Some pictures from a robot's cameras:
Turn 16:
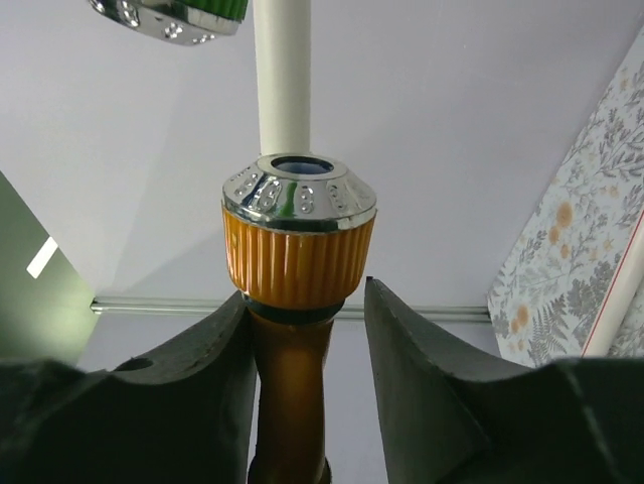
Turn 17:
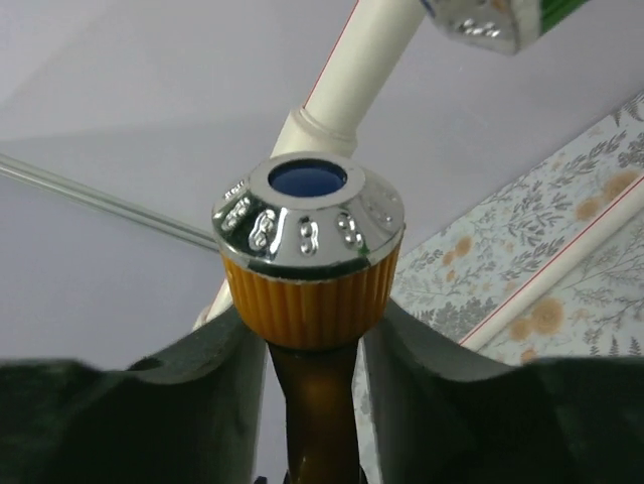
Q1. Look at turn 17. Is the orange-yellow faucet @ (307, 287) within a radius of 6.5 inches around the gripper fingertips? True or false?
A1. true

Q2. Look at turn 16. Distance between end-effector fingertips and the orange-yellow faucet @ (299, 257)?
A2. 2.5 inches

